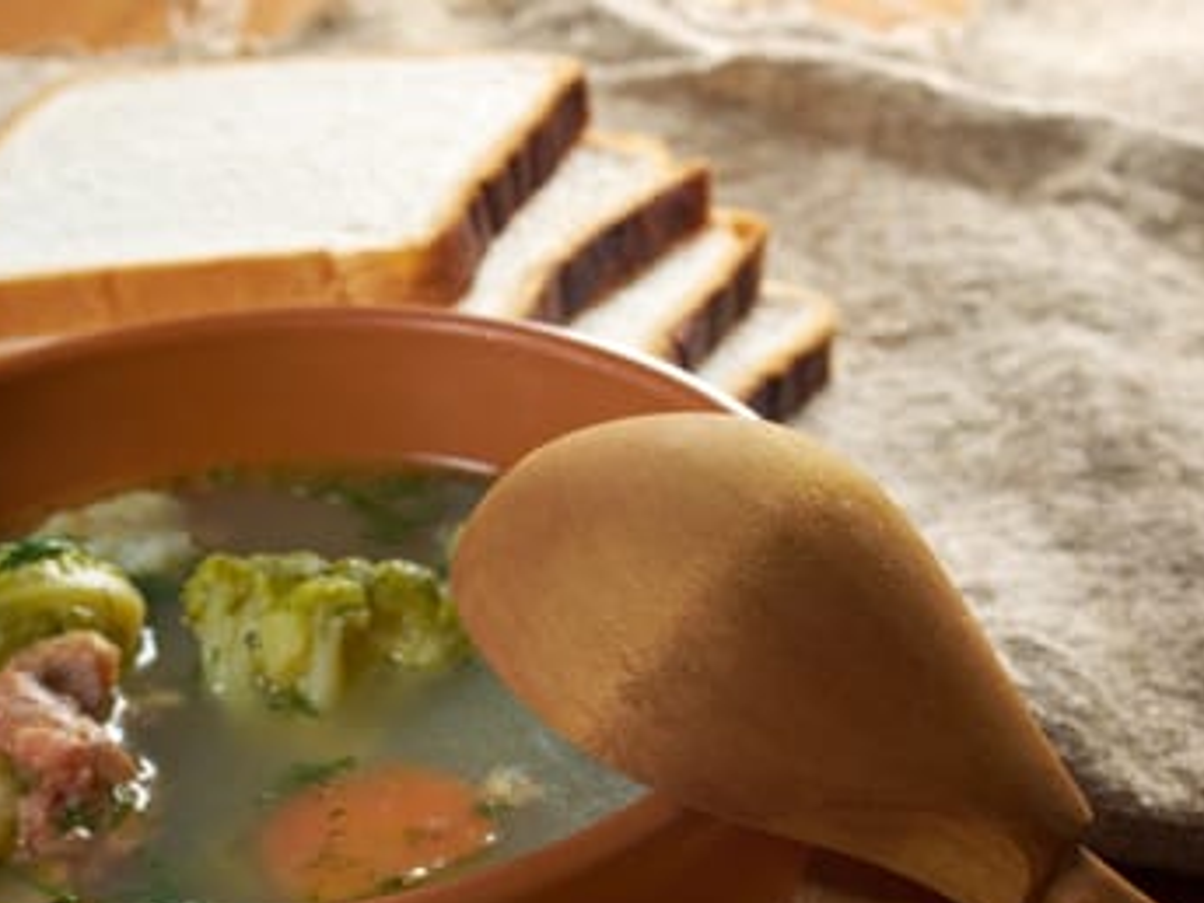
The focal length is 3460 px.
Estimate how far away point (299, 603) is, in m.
0.443
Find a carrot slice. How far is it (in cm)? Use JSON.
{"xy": [372, 834], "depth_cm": 41.7}
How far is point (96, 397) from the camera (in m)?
0.490
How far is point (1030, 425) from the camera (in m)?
0.555
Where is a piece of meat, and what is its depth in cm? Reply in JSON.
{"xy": [57, 733], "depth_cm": 42.6}
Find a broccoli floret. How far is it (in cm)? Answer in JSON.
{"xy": [313, 624], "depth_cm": 44.1}
